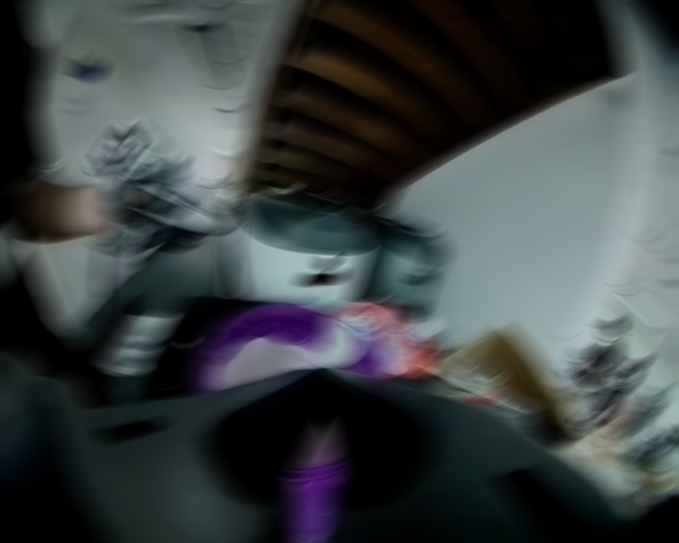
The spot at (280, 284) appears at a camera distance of 59 centimeters.
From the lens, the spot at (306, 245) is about 57 centimeters away.
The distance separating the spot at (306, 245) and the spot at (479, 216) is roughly 113 centimeters.
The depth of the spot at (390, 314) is 29 centimeters.
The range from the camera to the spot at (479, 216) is 102 centimeters.
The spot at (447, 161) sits 120 centimeters from the camera.
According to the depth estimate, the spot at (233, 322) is 16 centimeters from the camera.
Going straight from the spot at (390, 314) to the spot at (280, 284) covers 41 centimeters.
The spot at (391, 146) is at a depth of 119 centimeters.
